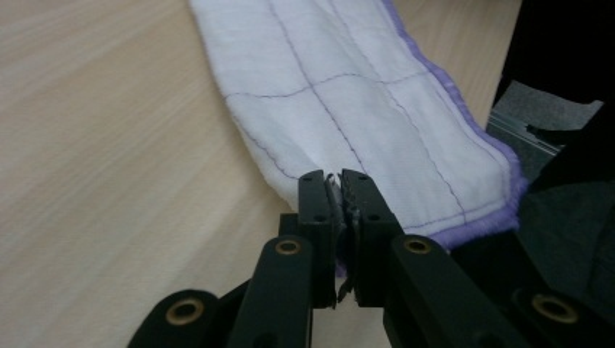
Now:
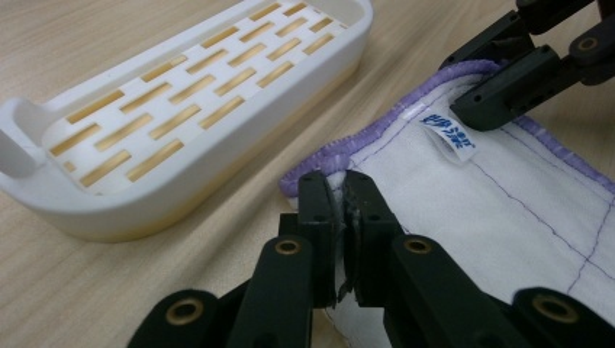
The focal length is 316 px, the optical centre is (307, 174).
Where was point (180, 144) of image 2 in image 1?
out of view
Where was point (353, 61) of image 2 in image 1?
out of view
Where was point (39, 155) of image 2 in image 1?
out of view
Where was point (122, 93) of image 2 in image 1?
out of view
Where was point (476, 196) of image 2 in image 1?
out of view
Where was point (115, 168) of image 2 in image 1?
out of view
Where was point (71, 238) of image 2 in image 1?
out of view
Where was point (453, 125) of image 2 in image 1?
out of view
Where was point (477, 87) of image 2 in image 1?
out of view
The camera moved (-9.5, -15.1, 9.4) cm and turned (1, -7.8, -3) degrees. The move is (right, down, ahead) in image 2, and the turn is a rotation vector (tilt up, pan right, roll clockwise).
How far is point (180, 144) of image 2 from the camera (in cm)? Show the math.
Match in image 1: out of view, so can't triangulate
Depth ≈ 11.5 cm
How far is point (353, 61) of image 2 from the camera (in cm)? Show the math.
Match in image 1: out of view, so can't triangulate
Depth ≈ 15.3 cm
